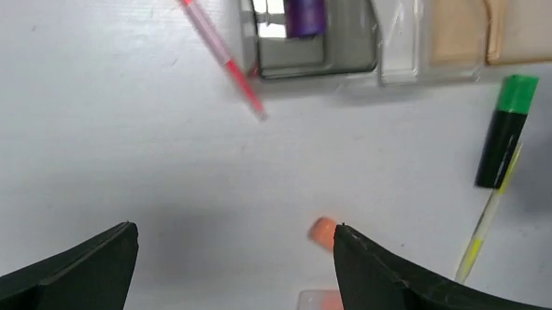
Check whether the green-capped marker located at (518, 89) sits less than 75 cm away from the jaw tips.
Yep

Are the gripper fingertips closer than 8 cm to the thin pink pen?
Nope

